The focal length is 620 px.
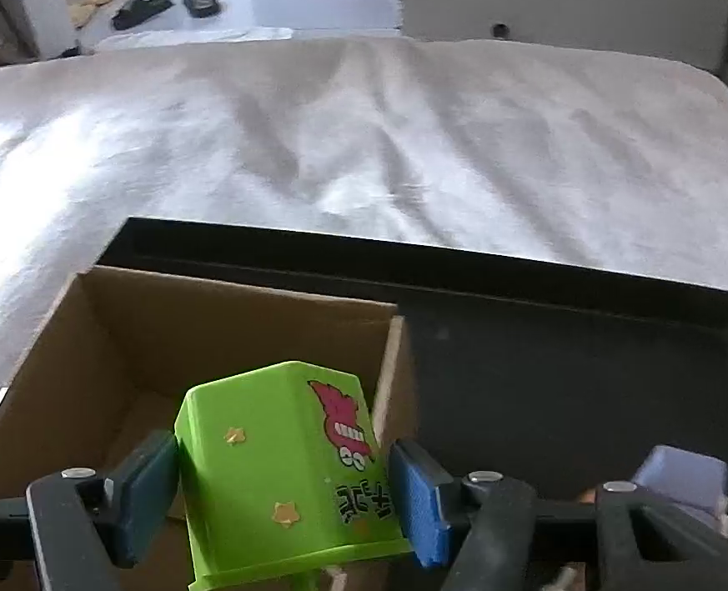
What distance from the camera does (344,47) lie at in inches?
26.95

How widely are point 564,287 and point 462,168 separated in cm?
17.1

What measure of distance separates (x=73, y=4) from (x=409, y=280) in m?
2.557

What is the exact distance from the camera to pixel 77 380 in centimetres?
28.2

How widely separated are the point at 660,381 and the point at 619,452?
59 millimetres

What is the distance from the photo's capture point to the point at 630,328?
37.0cm

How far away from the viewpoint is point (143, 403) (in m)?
0.332

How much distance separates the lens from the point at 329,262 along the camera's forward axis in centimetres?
40.1

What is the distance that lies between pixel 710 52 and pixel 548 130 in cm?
140.7

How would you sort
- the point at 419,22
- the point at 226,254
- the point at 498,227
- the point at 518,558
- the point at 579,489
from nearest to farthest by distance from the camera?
the point at 518,558 → the point at 579,489 → the point at 226,254 → the point at 498,227 → the point at 419,22

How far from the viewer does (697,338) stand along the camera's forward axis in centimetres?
36.3

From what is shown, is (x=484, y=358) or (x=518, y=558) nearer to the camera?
(x=518, y=558)

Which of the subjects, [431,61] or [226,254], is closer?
[226,254]

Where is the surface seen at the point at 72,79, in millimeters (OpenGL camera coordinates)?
(-365, 279, -698)

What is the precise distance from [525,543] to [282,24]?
7.028 ft

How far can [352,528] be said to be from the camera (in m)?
0.113

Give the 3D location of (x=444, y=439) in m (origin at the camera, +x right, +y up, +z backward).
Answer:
(0.044, -0.077, -0.327)

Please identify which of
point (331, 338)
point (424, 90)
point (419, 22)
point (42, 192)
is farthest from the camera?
point (419, 22)

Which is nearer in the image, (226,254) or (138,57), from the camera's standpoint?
(226,254)

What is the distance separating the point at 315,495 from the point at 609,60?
2.178 ft

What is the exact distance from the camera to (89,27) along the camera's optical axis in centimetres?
207.1

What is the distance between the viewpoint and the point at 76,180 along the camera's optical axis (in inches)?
20.30

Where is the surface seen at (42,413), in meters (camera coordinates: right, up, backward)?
(-0.146, -0.055, -0.253)
